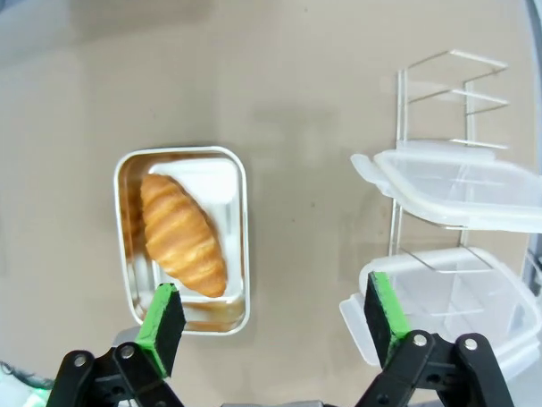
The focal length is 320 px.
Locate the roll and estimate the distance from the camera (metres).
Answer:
(183, 233), 0.305 metres

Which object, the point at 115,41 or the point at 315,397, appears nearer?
the point at 115,41

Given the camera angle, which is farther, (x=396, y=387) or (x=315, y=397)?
(x=315, y=397)

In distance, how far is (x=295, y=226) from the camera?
0.344m

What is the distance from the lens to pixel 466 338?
0.084m

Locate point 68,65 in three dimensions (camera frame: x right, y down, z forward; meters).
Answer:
(-0.246, -0.169, 0.317)

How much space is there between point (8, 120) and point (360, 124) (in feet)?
1.485

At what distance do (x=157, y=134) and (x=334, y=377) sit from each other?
1.203 ft

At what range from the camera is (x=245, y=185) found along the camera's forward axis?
0.308 metres

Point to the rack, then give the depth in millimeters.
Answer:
(447, 88), 312 millimeters

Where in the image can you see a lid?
[464,182]

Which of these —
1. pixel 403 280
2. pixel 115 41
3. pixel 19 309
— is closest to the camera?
pixel 403 280

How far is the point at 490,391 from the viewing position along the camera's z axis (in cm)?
6.3

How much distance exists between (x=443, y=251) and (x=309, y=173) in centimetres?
17.8

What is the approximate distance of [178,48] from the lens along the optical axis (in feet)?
1.029

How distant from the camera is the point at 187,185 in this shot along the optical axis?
1.109 feet

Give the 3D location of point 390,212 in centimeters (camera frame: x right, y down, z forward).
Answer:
(13.0, 0.9, 33.8)

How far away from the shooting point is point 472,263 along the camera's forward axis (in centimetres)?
32.1

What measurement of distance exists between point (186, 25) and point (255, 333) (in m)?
0.360

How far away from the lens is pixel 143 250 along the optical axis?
335 mm
